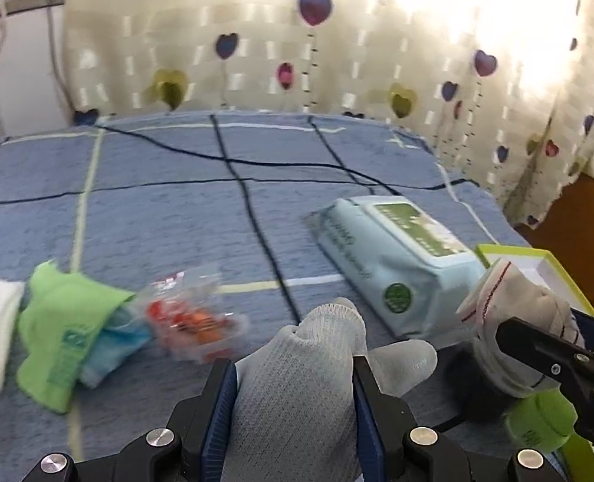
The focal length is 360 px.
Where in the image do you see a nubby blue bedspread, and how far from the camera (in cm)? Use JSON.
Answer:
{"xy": [147, 204], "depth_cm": 34.0}

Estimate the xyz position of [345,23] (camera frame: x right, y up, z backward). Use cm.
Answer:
(8.5, 37.6, -54.3)

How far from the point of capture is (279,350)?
0.331 feet

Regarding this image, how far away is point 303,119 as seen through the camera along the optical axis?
58.8 centimetres

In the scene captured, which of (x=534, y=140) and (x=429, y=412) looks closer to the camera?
(x=429, y=412)

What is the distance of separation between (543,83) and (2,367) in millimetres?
1097

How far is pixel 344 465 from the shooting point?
0.301ft

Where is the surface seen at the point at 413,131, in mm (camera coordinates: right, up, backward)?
(249, 239, -734)

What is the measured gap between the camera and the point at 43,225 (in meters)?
0.284

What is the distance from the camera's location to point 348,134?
58.2 centimetres

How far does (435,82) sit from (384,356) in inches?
26.80

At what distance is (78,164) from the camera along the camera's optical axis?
1.245 ft

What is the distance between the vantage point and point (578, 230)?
88.0 cm

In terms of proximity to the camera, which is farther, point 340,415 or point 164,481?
point 340,415

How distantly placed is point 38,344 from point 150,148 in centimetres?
30.7

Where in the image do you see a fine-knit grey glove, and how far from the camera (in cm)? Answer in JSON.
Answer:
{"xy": [301, 398], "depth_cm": 9.4}

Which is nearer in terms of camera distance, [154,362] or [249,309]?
[154,362]

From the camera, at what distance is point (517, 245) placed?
455 mm

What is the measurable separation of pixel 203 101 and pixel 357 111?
0.948 ft
